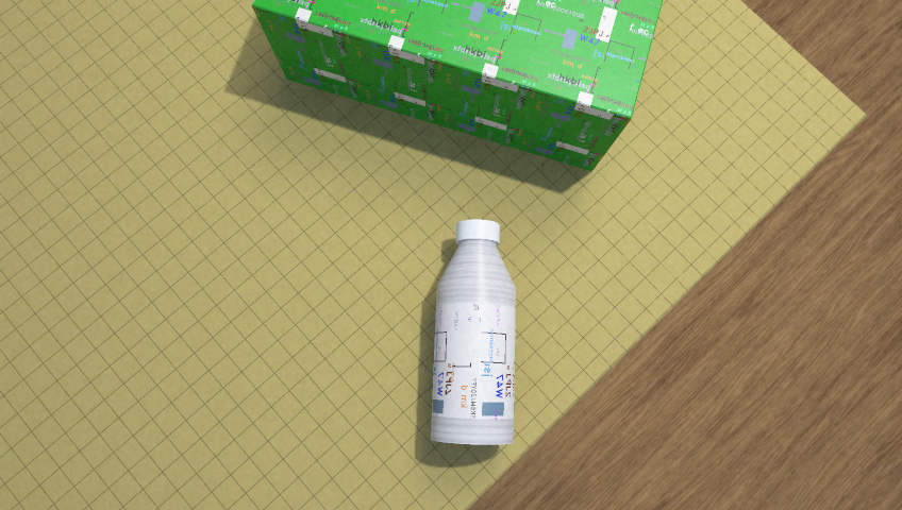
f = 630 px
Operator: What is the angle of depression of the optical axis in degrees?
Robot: 78
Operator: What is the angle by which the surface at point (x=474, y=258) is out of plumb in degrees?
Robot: 63
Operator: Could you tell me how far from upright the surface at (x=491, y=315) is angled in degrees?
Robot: 70
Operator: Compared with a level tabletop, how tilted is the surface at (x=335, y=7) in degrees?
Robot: 0
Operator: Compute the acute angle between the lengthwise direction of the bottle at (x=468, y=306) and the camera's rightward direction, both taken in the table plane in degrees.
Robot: 88
